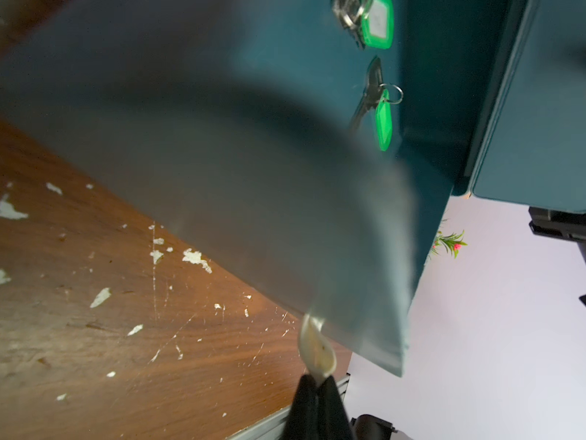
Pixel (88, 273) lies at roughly 4.7 inches from the camera.
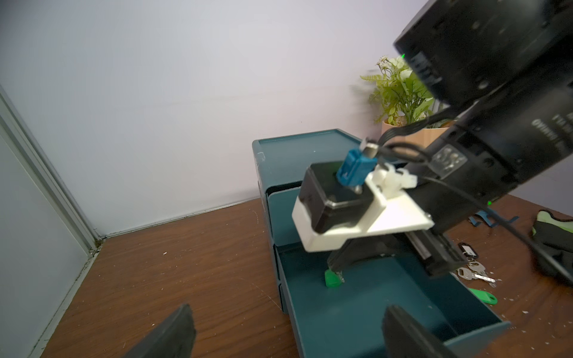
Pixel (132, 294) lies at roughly 15.2 inches from the camera.
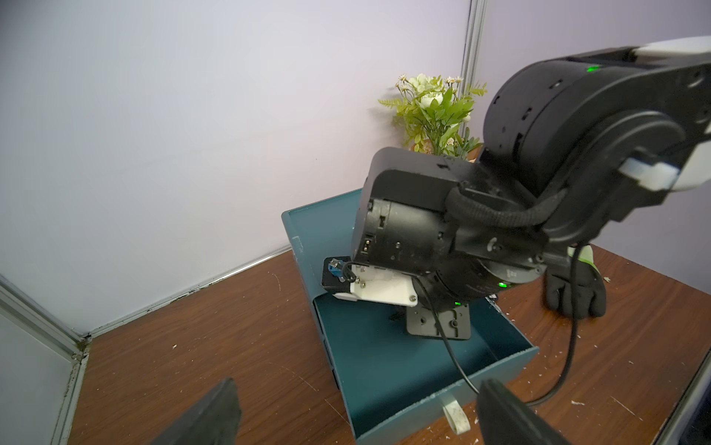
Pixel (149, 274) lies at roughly 22.9 inches from the camera.
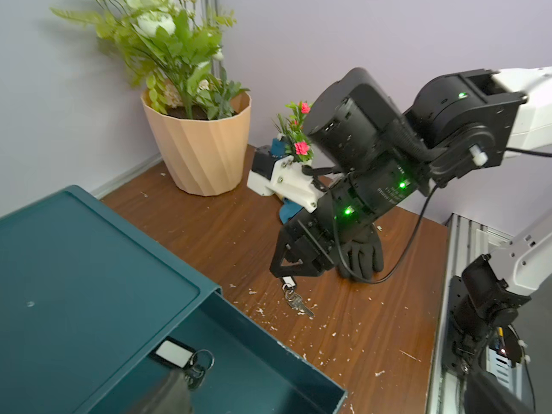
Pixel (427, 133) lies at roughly 9.4 inches from the camera.
